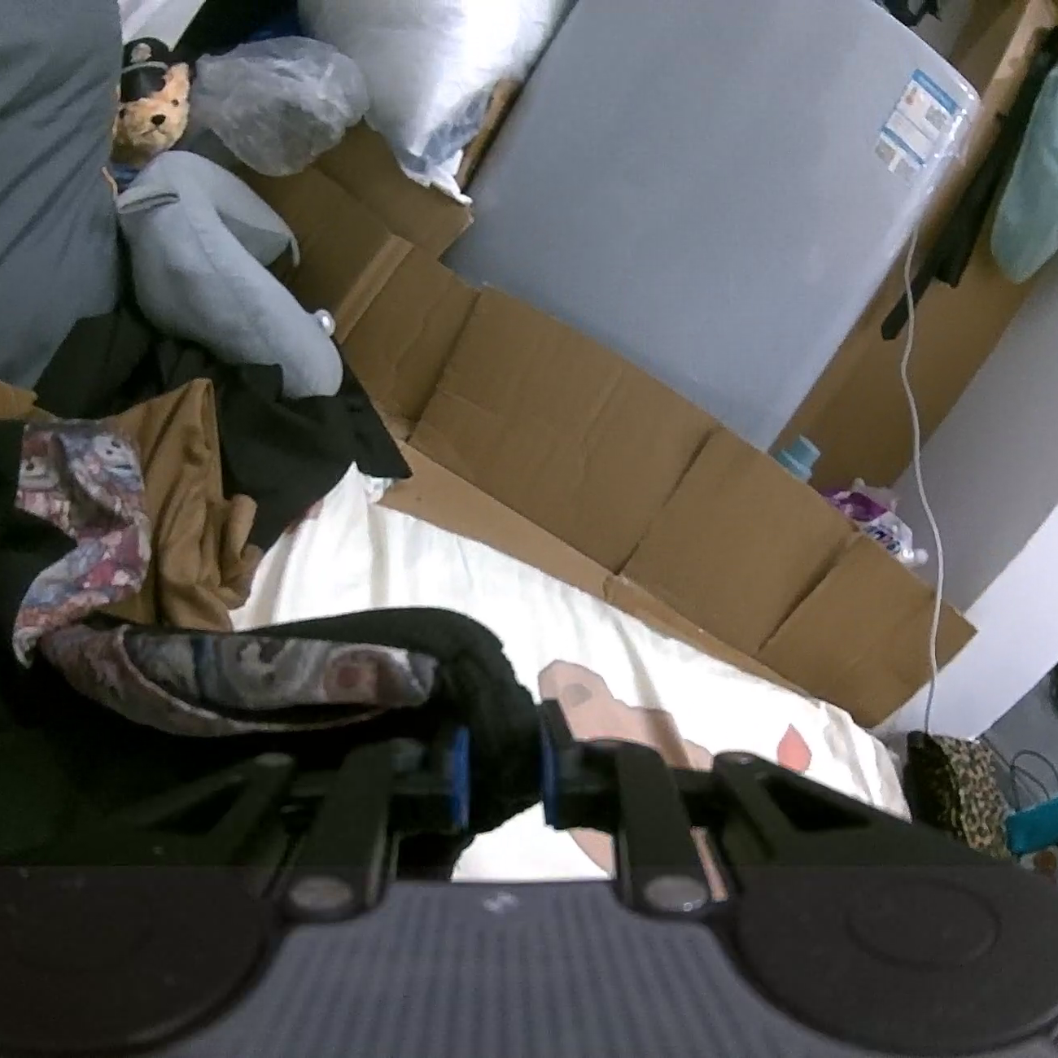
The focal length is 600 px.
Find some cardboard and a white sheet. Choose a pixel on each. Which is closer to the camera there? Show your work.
Cardboard: pixel (535, 413), depth ≈ 65.8 cm
White sheet: pixel (358, 556), depth ≈ 48.5 cm
Compare the depths: 48.5 < 65.8
Answer: white sheet
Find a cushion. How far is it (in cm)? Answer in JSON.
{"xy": [200, 237], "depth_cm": 36.1}
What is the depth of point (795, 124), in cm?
43.7
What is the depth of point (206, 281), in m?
0.371
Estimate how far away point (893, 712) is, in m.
0.684
